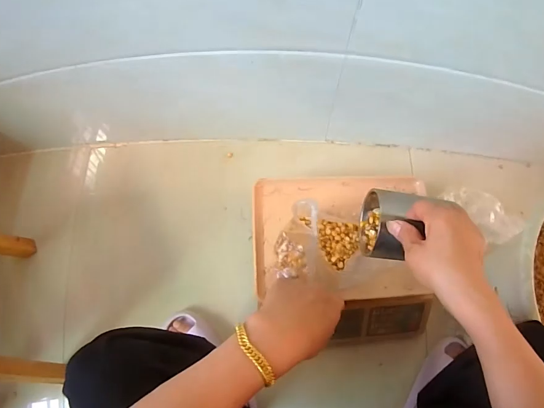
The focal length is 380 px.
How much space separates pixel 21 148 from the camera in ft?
2.768

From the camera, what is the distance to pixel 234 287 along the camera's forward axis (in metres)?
0.768

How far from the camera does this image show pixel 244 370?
27.9cm

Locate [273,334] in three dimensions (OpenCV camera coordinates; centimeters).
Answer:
(0.0, 10.7, 30.2)

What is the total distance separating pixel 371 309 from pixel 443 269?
36.8 centimetres

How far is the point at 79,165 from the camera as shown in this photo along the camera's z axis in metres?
0.839

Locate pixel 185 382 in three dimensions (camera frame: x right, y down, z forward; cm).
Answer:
(-7.1, 13.8, 26.9)

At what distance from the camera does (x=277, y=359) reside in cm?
28.8

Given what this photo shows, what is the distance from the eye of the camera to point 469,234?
0.331 metres

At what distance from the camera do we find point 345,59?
612 millimetres

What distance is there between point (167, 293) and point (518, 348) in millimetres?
660

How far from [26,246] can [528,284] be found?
3.165ft

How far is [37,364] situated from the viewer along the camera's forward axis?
684 millimetres

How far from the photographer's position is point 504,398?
0.879ft

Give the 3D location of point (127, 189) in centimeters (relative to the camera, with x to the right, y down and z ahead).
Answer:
(-33.2, -3.9, 83.4)
